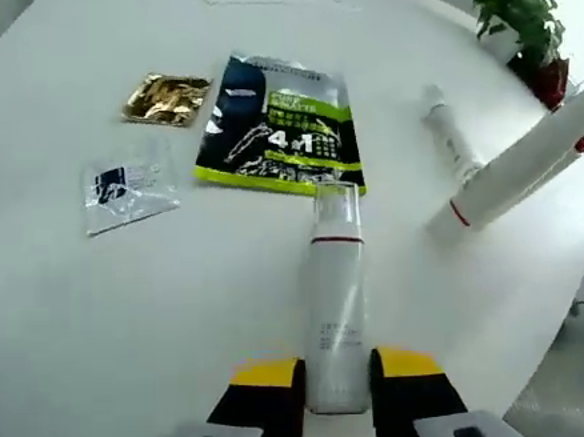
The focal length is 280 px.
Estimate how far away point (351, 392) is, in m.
0.098
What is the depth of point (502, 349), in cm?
18.6
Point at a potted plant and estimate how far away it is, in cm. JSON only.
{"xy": [518, 15], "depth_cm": 52.6}
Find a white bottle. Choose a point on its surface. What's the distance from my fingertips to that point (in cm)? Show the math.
Where the fingertips would meet: at (327, 331), depth ≈ 12.4 cm
White bottle: at (335, 303), depth ≈ 11.6 cm
Ahead = object depth - fingertip depth = 11.6 - 12.4 = -0.8 cm
Right of the fingertips ≈ 0.4 cm
Down from the fingertips ≈ -1.6 cm
Total distance = √(ahead² + right² + down²) = √((-0.8)² + 0.4² + (-1.6)²) = 1.8 cm
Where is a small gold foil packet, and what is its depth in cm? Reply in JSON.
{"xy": [167, 97], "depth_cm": 18.4}
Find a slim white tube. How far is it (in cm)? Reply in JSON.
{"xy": [450, 147], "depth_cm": 26.1}
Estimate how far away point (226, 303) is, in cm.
13.9
